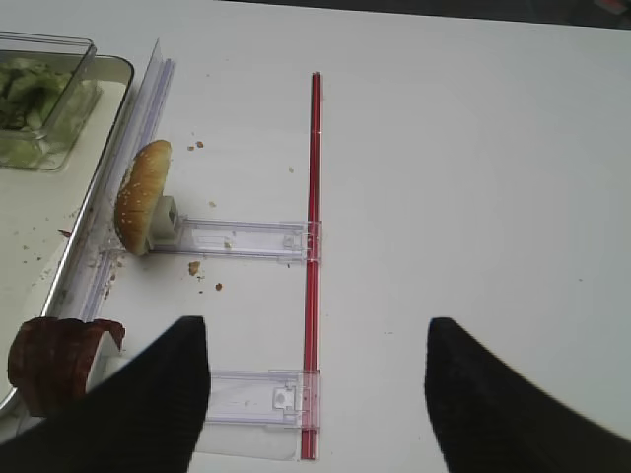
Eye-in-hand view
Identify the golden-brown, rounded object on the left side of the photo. It looks like a piece of bread, such as a burger bun.
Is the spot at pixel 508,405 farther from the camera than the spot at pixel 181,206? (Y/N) N
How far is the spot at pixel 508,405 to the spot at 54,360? 27.1 cm
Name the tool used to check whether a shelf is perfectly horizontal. A spirit level
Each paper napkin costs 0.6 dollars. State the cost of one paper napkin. One paper napkin costs 0.6 dollars.
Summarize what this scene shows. A white tabletop holds clear plastic pieces and some food items along its left side, with a few crumbs scattered nearby. A pale tray with a see-through container of green food sits at the left edge. The right side of the table is mostly empty.
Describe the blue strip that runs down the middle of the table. The strip running down the table is red, not blue, and it is long, thin and straight.
